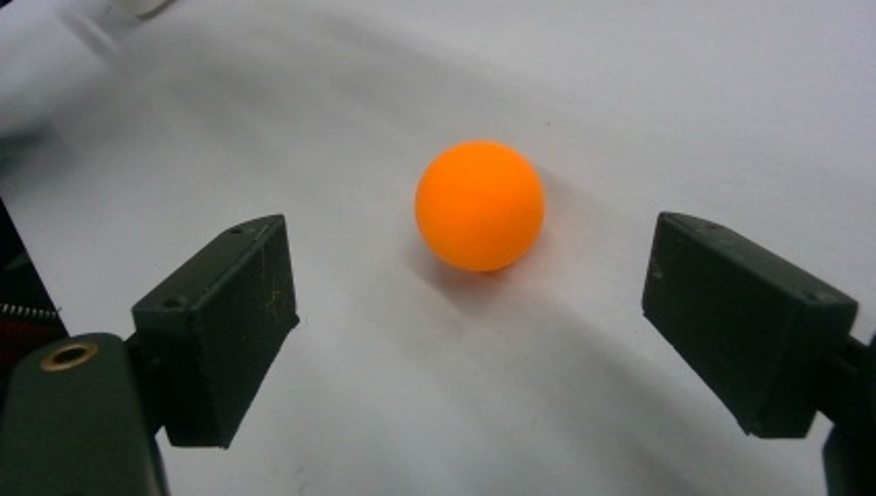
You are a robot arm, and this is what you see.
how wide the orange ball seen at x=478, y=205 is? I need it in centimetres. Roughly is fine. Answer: 4 cm
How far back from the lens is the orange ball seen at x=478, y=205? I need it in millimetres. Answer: 126 mm, roughly.
